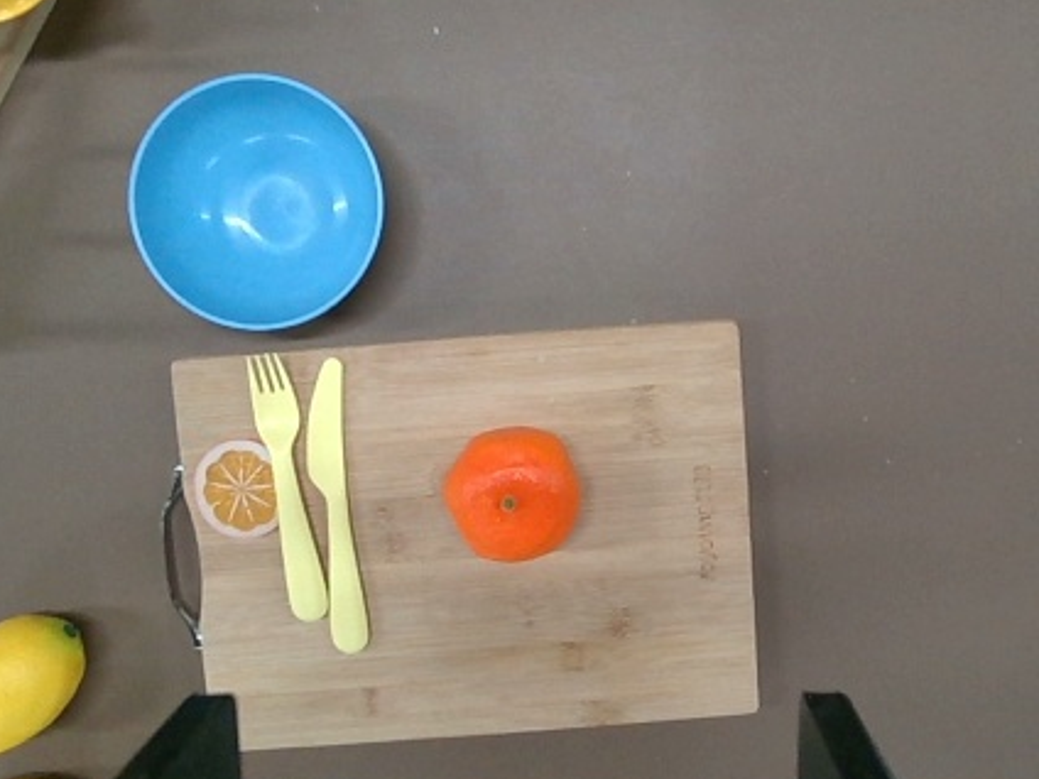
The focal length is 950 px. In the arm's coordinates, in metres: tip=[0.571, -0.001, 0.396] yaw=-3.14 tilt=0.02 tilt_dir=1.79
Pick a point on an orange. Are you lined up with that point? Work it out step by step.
Orange: pixel (510, 491)
Spot straight below the gripper: (560, 388)
Gap right in the picture ≈ -0.025 m
Gap up in the picture ≈ -0.045 m
Picture right, in the arm's axes = (cos(yaw), sin(yaw)) = (cos(-3.14), sin(-3.14)) = (-1.000, -0.002)
Picture up, in the arm's axes = (-sin(yaw), cos(yaw)) = (0.002, -1.000)
Move = gap right × picture right + gap up × picture up = -0.025 × (-1.000, -0.002) + (-0.045) × (0.002, -1.000) = (0.025, 0.045) m
New position = tip + move = (0.571, -0.001) + (0.025, 0.045) = (0.596, 0.044) m
Distance to move = √(0.025² + 0.045²) = 0.051 m
Lined up (within 0.02 m)? 0.051 ≥ 0.02, so no
